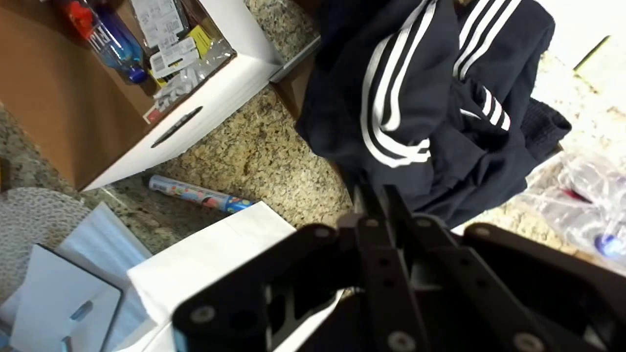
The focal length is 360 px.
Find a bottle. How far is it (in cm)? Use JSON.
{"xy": [96, 22], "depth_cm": 63.6}
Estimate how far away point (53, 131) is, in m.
0.530
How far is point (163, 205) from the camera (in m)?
0.737
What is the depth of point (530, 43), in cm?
51.4
